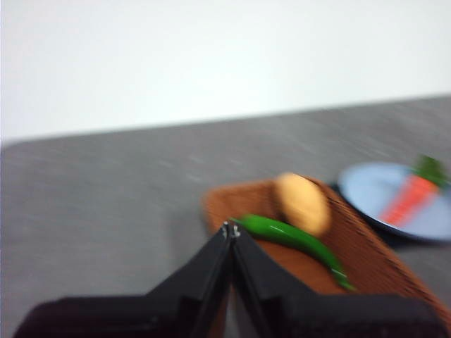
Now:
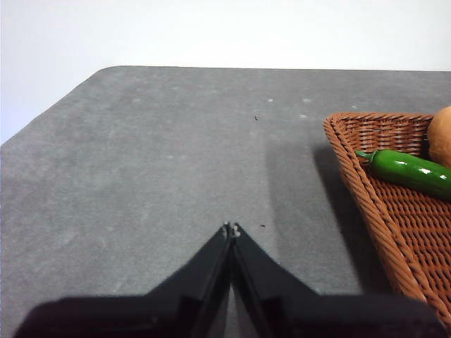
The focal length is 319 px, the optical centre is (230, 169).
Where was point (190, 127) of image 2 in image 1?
[96, 209]
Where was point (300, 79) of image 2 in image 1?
[190, 136]
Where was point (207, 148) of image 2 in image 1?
[114, 230]
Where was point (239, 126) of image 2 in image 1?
[141, 199]
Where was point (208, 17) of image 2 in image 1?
[97, 91]
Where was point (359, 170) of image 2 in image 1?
hidden
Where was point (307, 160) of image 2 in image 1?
[198, 225]
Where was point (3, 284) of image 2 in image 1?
out of view
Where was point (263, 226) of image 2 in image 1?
hidden
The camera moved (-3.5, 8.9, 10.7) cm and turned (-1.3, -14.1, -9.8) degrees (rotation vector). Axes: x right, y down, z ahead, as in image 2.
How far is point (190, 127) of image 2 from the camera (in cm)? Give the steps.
In image 1: (96, 209)
Lens distortion: small
Without the rotation = (96, 209) rotated by (1.3, 14.1, 9.8) degrees = (177, 184)
Shift in y = 184 - 127 = 57 px
Pixels from centre = 184 - 169 = 15 px
Depth = (focal length * move down - pixels from centre * move ahead) / shift = (319 * 8.9 - 15 * 10.7) / 57 = (2839.1 - 160.5) / 57 = 2678.6 / 57 = 47.0 cm
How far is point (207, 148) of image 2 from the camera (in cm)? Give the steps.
In image 1: (114, 230)
Lens distortion: small
Without the rotation = (114, 230) rotated by (1.3, 14.1, 9.8) degrees = (190, 206)
Shift in y = 206 - 148 = 58 px
Pixels from centre = 206 - 169 = 37 px
Depth = (focal length * move down - pixels from centre * move ahead) / shift = (319 * 8.9 - 37 * 10.7) / 58 = (2839.1 - 395.9) / 58 = 2443.2 / 58 = 42.1 cm
